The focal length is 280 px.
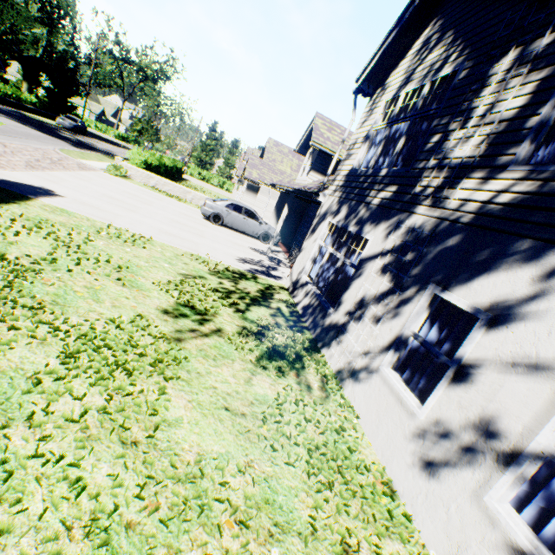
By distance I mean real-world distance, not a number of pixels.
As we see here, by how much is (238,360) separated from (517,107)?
561 centimetres

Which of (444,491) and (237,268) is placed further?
(237,268)

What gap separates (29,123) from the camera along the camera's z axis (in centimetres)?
2388

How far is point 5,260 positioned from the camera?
4785 mm

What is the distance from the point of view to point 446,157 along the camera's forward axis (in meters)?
4.79

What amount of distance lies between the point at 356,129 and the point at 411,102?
8.49ft

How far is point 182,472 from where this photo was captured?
9.13 ft

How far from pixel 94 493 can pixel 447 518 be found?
354 cm

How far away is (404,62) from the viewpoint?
7328mm

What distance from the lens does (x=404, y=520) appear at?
3238 mm

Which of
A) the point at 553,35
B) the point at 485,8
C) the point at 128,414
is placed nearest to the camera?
the point at 128,414

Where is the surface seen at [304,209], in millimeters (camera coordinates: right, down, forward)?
(1916, -4776, 19469)

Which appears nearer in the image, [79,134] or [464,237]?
[464,237]

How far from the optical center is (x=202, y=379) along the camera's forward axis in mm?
4094

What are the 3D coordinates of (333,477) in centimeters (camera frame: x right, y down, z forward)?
(69, 247, 343)

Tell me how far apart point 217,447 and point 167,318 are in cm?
269

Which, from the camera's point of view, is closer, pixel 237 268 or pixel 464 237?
pixel 464 237

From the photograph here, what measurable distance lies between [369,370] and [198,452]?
3065 millimetres

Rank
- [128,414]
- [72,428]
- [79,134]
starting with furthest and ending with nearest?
[79,134] > [128,414] > [72,428]

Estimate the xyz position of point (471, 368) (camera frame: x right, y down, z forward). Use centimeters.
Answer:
(229, 108, 328)

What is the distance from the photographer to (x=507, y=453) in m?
2.71

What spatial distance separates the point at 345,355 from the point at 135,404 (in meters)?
3.84

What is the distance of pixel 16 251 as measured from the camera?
5.20m
